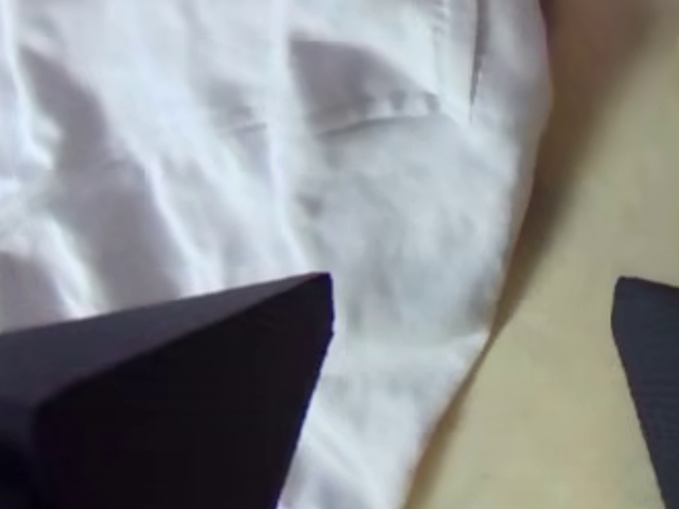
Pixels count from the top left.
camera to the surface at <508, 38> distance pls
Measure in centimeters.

About 10.8 cm.

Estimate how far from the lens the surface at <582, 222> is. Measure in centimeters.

About 13.6 cm.

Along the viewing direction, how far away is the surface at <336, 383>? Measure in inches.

About 7.6 in.

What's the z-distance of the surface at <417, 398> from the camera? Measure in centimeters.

About 18.4 cm.

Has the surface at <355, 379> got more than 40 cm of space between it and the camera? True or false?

False.

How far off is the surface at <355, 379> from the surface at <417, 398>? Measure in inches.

About 0.7 in.

